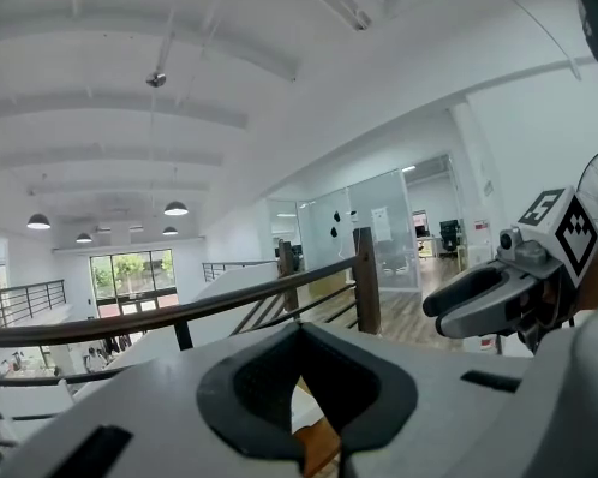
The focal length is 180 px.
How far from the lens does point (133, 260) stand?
5052 mm

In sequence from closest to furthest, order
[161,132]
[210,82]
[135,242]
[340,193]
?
[210,82] < [161,132] < [340,193] < [135,242]

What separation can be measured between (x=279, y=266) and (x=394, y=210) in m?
2.499

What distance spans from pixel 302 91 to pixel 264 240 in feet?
9.390

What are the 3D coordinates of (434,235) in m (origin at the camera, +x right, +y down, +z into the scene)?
(4.895, -0.087, 5.720)

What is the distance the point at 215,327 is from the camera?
2015mm

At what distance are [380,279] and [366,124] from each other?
3.186m

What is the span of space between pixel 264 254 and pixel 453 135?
426.3cm

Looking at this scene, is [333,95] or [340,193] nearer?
[333,95]

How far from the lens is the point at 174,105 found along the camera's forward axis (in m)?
2.298

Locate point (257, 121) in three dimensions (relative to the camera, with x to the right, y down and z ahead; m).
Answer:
(-0.793, -2.261, 3.073)

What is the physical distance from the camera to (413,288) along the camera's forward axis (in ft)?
10.508

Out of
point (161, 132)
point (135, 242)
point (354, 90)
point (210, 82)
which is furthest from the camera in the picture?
point (135, 242)

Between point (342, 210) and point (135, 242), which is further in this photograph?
point (135, 242)

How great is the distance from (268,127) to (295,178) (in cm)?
111.1

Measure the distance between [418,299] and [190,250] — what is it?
6941mm

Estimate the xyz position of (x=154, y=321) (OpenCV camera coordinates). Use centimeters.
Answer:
(-59.3, 34.4, 59.2)

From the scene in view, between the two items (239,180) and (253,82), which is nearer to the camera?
(253,82)

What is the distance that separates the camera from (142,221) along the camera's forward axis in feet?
16.666

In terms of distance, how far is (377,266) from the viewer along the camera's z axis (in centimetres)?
378.5

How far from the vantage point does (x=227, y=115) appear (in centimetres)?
296.2

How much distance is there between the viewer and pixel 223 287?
89.75 inches

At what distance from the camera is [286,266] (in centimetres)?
290.3
